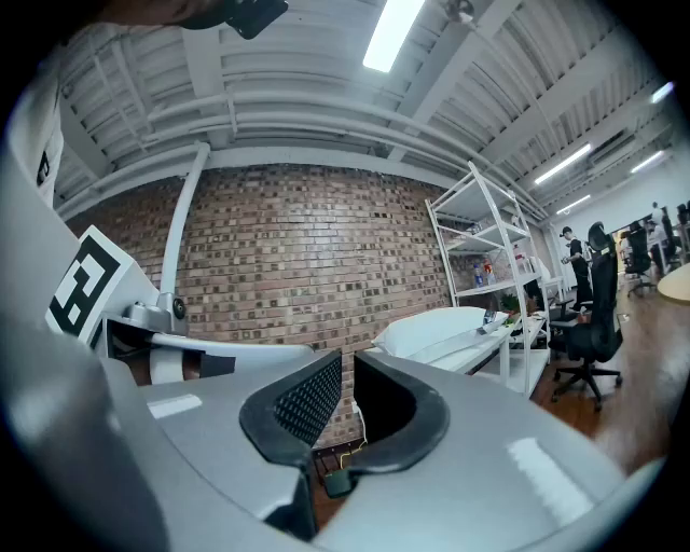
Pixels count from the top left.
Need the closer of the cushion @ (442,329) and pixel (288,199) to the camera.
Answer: the cushion @ (442,329)
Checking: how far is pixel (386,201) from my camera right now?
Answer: approx. 1.46 m
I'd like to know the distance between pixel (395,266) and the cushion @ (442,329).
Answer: approx. 0.72 m
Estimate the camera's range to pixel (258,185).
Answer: approx. 1.15 m
